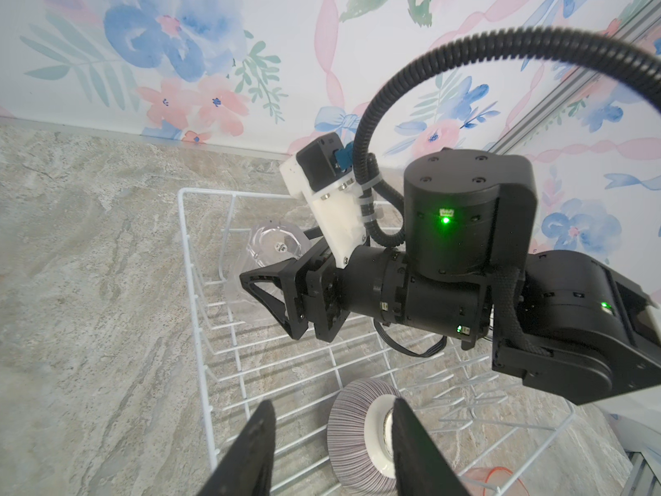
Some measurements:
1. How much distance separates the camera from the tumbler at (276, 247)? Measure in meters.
I'd say 0.281 m.
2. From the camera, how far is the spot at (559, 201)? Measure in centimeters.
Around 69.9 cm.
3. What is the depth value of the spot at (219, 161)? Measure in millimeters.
Close to 441 mm.
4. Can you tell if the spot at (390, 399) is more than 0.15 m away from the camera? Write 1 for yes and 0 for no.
1
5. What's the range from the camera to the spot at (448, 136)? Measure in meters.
Looks like 0.688 m.
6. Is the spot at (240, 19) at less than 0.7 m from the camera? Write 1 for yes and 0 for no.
1
